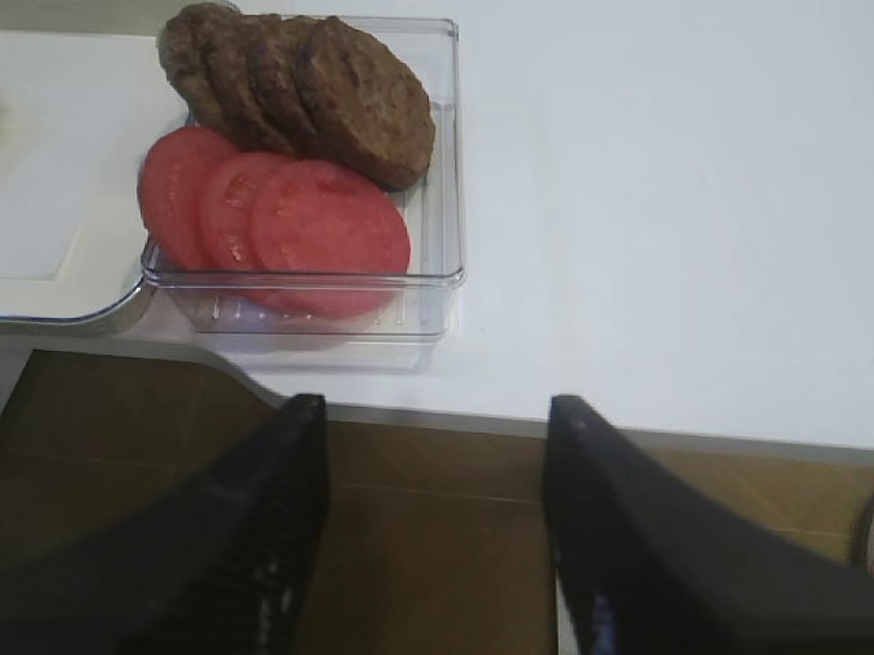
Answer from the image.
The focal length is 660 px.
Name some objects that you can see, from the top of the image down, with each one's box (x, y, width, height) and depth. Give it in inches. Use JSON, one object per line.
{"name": "brown meat patty", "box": [157, 3, 83, 138], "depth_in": 12.6}
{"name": "brown meat patty", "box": [202, 15, 97, 141], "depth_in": 12.7}
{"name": "brown meat patty", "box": [294, 16, 142, 172], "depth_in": 13.6}
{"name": "brown meat patty", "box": [247, 16, 74, 140], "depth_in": 12.8}
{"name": "clear plastic container", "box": [142, 18, 324, 323], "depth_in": 12.9}
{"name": "white tray", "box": [0, 31, 186, 291], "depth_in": 15.6}
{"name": "red tomato slice", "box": [139, 127, 99, 142], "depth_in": 11.3}
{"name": "red tomato slice", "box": [199, 153, 93, 117], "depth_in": 11.6}
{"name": "red tomato slice", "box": [251, 161, 160, 157], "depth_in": 12.2}

